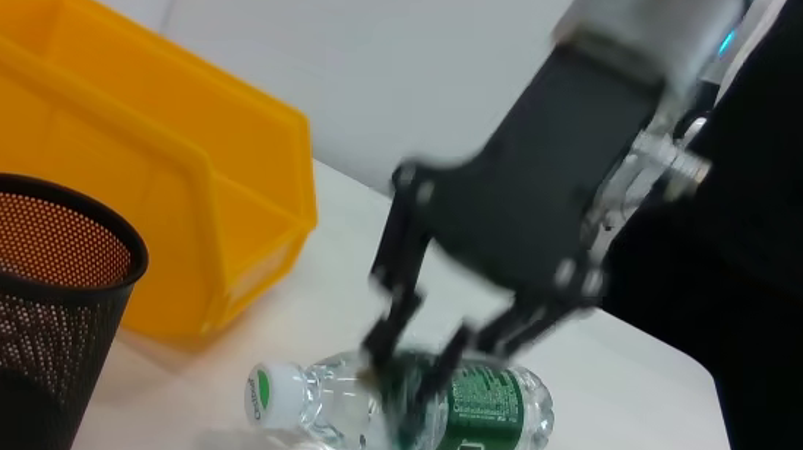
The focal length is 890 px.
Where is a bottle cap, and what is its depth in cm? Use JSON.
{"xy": [275, 389], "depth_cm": 42.1}
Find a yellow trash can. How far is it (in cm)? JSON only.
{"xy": [38, 82], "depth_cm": 43.9}
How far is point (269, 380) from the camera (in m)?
0.423
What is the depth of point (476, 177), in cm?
33.4
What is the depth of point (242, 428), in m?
0.450
